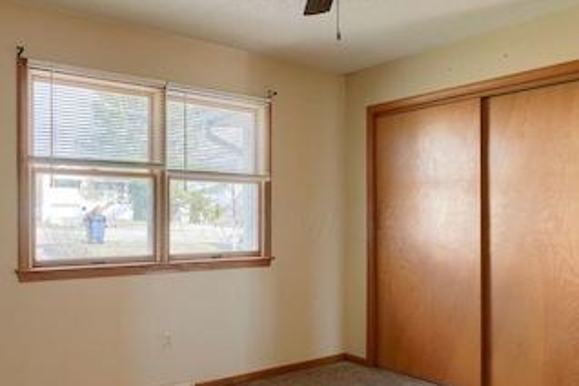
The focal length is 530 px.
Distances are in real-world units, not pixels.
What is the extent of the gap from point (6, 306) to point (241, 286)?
63.3 inches

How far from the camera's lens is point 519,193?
3.52m

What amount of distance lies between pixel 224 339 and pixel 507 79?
8.53 ft

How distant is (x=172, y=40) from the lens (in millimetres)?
3618

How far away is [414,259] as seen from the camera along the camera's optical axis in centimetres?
408

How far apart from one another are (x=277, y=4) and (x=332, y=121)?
159 centimetres

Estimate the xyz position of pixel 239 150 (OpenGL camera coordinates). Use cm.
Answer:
(-38, 31, -398)

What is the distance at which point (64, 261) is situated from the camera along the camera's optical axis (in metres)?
3.12

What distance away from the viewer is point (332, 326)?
4478 mm

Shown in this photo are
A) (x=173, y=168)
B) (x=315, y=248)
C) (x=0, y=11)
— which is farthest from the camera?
(x=315, y=248)

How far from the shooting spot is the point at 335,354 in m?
4.49

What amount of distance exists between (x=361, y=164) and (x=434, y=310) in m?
1.32

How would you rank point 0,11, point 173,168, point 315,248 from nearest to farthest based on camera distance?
point 0,11, point 173,168, point 315,248

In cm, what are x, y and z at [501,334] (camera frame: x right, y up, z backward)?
(141, -95, -357)

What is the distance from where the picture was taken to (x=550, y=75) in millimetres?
3322

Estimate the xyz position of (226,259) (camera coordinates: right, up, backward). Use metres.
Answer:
(-0.47, -0.49, -3.83)

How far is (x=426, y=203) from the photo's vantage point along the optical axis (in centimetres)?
401

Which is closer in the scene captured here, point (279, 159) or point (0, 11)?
point (0, 11)

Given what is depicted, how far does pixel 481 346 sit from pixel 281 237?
5.35ft

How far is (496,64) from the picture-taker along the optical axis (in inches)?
142

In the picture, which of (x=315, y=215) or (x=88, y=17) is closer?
(x=88, y=17)

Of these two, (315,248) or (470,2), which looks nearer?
(470,2)

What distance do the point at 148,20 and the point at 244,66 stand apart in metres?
0.88
